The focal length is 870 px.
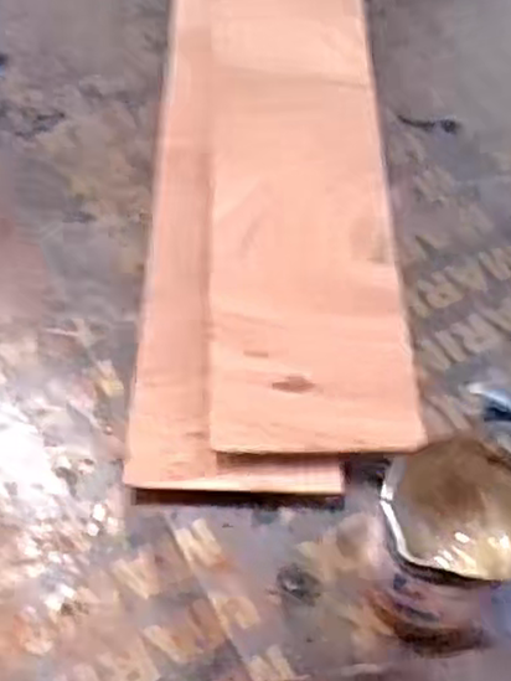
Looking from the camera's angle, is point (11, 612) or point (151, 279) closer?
point (11, 612)

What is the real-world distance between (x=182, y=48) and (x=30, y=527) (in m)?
0.45

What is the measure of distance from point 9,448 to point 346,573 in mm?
239

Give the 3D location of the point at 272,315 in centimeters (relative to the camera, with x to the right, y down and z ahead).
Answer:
(1.2, -1.8, 62.5)

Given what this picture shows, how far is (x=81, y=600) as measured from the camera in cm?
53.1

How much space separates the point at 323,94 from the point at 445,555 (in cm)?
41.5

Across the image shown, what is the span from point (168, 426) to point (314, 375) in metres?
0.10

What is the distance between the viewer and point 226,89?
29.52 inches

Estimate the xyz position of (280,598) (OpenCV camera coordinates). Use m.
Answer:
(0.016, 0.160, 0.535)

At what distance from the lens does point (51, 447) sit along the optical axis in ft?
1.92

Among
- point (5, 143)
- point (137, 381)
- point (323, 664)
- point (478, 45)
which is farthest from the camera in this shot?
point (478, 45)

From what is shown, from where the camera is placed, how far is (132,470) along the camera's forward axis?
574 mm

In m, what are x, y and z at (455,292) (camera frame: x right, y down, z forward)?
(0.155, -0.037, 0.670)

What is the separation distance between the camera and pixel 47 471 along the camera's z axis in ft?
1.89

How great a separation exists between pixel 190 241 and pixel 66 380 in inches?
5.56

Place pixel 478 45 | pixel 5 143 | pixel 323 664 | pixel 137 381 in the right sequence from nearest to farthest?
1. pixel 323 664
2. pixel 137 381
3. pixel 5 143
4. pixel 478 45

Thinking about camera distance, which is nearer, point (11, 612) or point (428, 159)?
point (11, 612)

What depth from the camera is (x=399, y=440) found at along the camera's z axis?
21.62 inches

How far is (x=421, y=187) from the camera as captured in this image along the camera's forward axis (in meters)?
0.72

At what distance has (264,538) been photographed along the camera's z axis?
0.55 metres

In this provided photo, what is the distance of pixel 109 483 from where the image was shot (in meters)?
0.57

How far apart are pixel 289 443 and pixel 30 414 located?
181 millimetres

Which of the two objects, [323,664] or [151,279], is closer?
[323,664]
